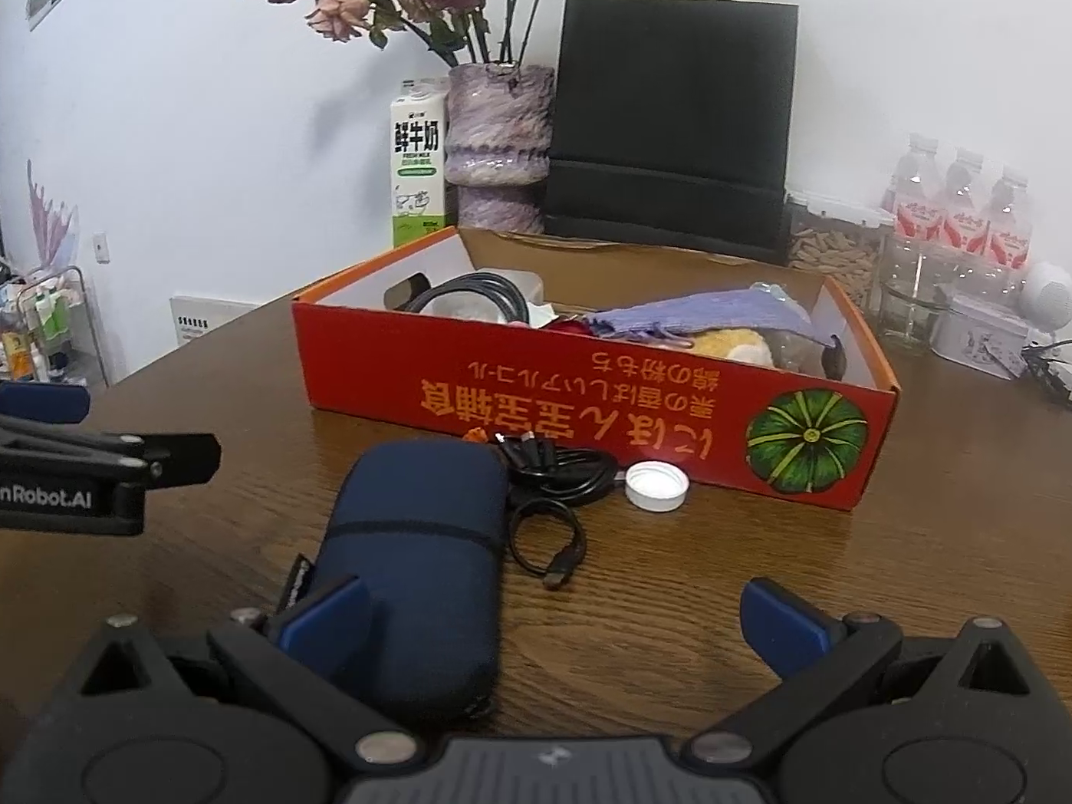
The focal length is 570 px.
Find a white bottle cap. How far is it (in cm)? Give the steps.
Position in the image: (656, 486)
Edge pixels: (624, 487), (689, 487)
Size in pixels = 689 - 624 = 65 px
True size ≈ 3.2 cm
Depth = focal length × true size / size in pixels = 570 × 3.2 / 65 = 28.1 cm
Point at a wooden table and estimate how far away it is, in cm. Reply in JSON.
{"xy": [899, 582], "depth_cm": 22.8}
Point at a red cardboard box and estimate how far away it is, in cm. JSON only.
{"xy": [594, 397], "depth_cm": 27.6}
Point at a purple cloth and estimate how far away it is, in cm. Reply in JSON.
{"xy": [700, 318], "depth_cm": 30.9}
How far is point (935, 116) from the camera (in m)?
0.471
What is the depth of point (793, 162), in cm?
57.4
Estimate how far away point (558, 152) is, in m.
0.566
